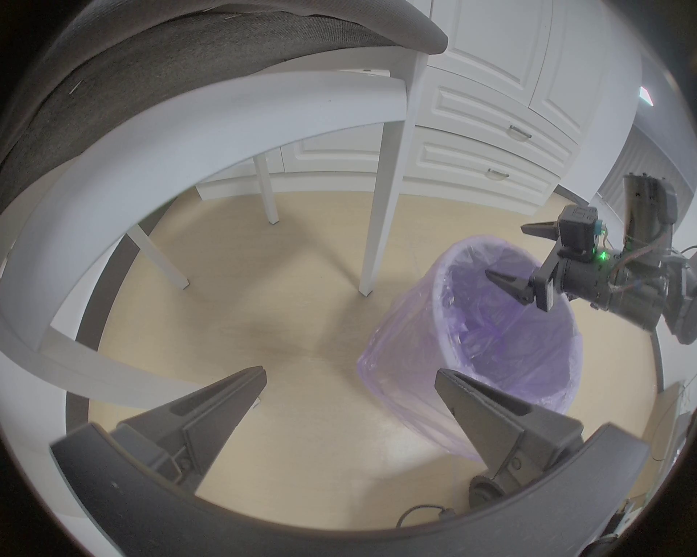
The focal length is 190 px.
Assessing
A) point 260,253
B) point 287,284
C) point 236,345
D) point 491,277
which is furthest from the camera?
point 260,253

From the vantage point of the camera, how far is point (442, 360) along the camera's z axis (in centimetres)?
13.6

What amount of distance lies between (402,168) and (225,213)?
2.163 feet

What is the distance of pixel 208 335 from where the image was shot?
359 mm

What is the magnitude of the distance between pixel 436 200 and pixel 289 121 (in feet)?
2.456

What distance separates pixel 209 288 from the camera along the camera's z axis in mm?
425

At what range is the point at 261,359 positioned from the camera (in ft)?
1.127

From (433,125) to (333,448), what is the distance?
2.759 ft

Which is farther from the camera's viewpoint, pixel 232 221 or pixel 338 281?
pixel 232 221

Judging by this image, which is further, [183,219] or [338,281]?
[183,219]

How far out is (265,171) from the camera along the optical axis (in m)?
0.421

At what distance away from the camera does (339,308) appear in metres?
0.414

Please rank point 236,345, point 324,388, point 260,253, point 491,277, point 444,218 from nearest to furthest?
point 491,277 < point 324,388 < point 236,345 < point 260,253 < point 444,218

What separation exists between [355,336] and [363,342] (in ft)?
0.072

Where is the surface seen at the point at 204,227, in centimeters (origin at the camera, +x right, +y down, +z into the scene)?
(-50.7, -18.4, 55.1)

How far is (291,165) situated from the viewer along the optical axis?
0.563m

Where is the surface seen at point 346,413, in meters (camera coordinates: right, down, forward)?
(-0.002, 0.244, 0.299)

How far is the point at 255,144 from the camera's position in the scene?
72 millimetres

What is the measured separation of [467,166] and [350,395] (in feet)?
2.608

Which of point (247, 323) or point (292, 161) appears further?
point (292, 161)

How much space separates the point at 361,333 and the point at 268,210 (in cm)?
43.4

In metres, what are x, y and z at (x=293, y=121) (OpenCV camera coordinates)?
(-0.028, -0.082, 0.077)

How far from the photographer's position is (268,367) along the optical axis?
1.103 ft
